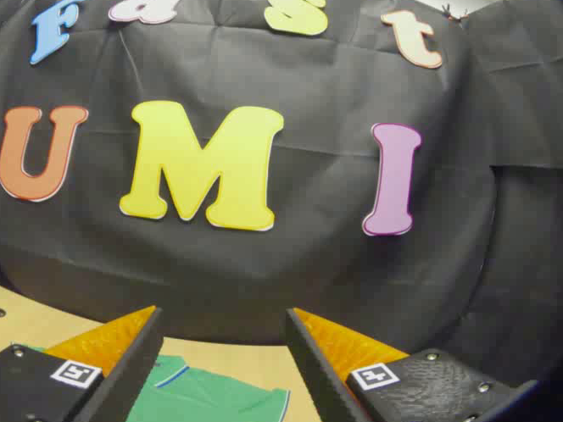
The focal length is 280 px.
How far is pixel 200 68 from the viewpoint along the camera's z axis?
552mm

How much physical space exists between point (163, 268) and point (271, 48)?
0.672 metres

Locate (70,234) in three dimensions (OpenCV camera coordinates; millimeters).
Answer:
(-497, 76, 506)

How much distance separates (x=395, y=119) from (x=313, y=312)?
0.588 m

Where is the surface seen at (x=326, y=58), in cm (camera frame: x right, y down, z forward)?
(14.0, -45.0, 60.9)

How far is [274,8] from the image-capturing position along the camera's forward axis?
0.586 meters

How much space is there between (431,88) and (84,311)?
1200mm

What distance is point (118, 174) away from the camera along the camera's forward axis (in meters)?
0.531

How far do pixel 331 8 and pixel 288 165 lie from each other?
24.26 inches

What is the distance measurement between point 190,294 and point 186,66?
0.623 meters

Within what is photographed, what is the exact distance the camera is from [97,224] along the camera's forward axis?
1.711 feet

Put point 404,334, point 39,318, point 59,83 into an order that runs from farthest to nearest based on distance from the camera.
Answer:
point 404,334, point 59,83, point 39,318

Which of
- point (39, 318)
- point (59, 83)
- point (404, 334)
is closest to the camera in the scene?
point (39, 318)

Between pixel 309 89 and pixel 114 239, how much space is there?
61.5 cm

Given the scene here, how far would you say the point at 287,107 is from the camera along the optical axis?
59.0 centimetres

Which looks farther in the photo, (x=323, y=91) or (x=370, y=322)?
(x=370, y=322)

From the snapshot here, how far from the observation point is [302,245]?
60.5cm

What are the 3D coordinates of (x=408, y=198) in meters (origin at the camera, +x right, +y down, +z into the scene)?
(0.321, -0.028, 0.630)

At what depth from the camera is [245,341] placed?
0.622m

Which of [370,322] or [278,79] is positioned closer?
[278,79]

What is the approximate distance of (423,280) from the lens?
67.9 centimetres

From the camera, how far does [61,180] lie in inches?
19.55

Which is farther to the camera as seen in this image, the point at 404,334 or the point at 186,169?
the point at 404,334
